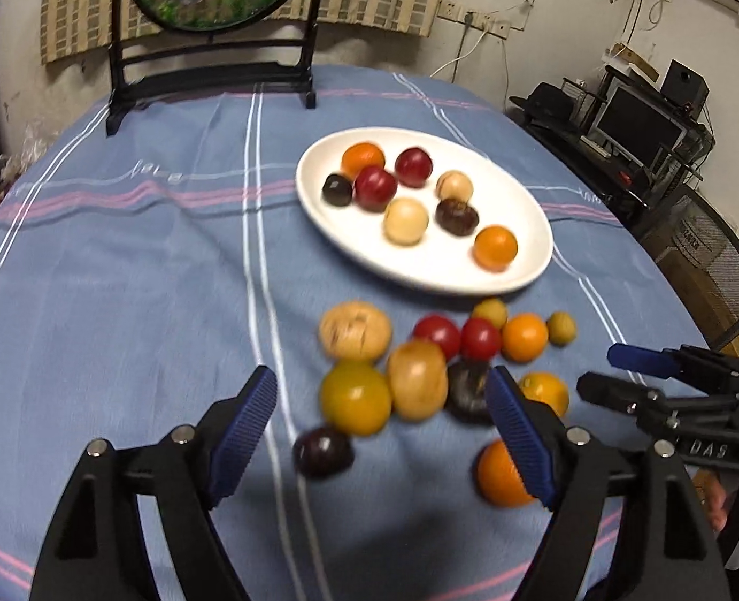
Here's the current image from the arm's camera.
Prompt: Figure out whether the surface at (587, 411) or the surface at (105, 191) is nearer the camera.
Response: the surface at (587, 411)

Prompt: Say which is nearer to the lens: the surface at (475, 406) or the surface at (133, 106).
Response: the surface at (475, 406)

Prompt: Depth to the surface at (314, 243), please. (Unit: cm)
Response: ~26.4 cm

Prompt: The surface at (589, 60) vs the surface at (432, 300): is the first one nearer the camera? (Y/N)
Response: N

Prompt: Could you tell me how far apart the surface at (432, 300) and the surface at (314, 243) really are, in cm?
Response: ~10.5 cm

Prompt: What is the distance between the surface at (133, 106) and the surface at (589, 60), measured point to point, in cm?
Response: ~182.4 cm

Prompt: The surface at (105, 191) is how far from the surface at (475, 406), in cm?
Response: ~39.2 cm

